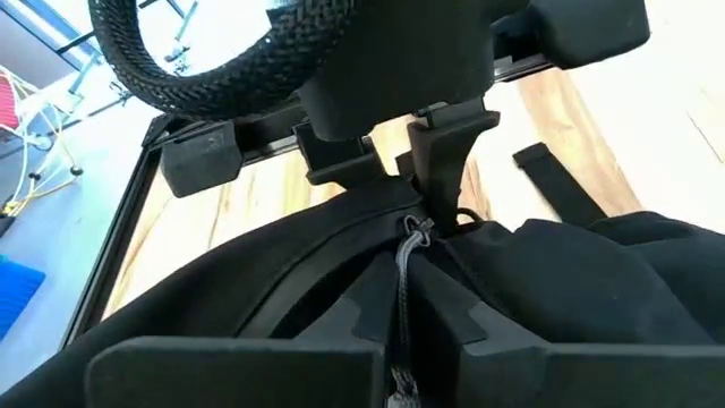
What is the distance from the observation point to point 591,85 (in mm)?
317

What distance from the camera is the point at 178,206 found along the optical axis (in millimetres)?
472

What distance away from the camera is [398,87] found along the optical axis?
0.291ft

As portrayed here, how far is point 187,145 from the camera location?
0.462 ft

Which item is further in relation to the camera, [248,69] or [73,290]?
[73,290]

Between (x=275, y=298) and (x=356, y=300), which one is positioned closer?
(x=356, y=300)

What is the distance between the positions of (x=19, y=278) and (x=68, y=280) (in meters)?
0.286

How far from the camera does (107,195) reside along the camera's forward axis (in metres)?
2.084

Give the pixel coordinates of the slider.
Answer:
[418,230]

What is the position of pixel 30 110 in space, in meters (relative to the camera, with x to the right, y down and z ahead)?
(-2.613, -0.752, 2.824)

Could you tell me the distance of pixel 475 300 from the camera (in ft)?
0.240

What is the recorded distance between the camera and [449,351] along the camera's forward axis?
0.205 feet

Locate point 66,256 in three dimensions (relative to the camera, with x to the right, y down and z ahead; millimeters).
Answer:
(-1593, 264, 1929)

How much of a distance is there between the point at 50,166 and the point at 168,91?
11.228 feet

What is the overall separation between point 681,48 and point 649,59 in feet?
0.076

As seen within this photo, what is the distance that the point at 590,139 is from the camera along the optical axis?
290 millimetres

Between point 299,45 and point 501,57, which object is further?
point 501,57

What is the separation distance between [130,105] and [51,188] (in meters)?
0.761
